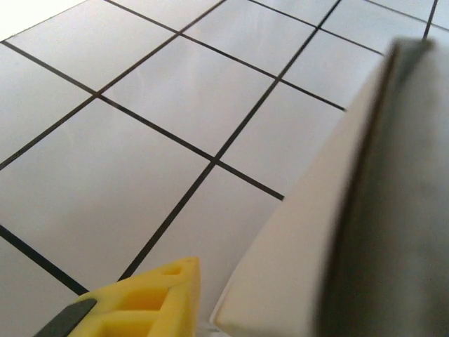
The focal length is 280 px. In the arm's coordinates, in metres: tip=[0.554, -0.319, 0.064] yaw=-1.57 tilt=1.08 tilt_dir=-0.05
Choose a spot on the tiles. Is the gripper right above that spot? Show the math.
Tiles: pixel (175, 91)
Spot straight below the gripper: (216, 299)
Error right in the image: about -0.033 m
Error up in the image: about 0.142 m
Image right, in the arm's axes = (cos(yaw), sin(yaw)) = (cos(-1.57), sin(-1.57)) = (0.001, -1.000)
Image up, in the arm's axes = (-sin(yaw), cos(yaw)) = (1.000, 0.001)
Move = error right * image right + error up * image up = -0.033 * (0.001, -1.000) + 0.142 * (1.000, 0.001) = (0.142, 0.033) m
New position = tip + move = (0.554, -0.319) + (0.142, 0.033) = (0.696, -0.286) m
Length of the move = sqrt(0.142^2 + 0.033^2) = 0.146 m
Lined up (within 0.02 m)? 0.146 >= 0.02, so no
